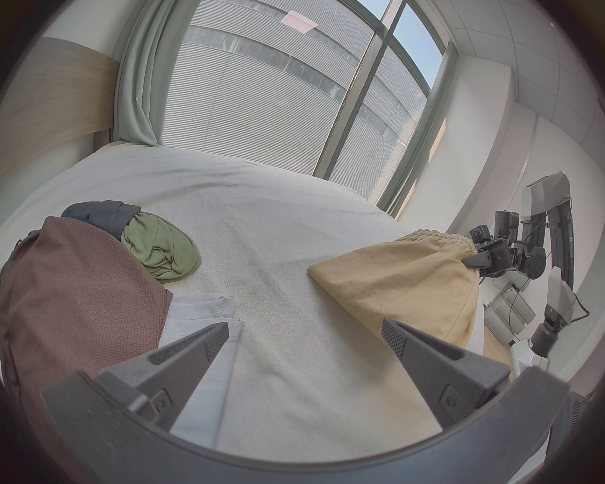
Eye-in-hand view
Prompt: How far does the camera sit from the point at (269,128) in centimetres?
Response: 105.2 centimeters

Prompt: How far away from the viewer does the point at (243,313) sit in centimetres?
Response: 20.0 centimeters

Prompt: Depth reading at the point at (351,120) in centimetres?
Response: 115.9 centimeters

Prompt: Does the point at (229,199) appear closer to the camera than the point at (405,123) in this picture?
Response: Yes

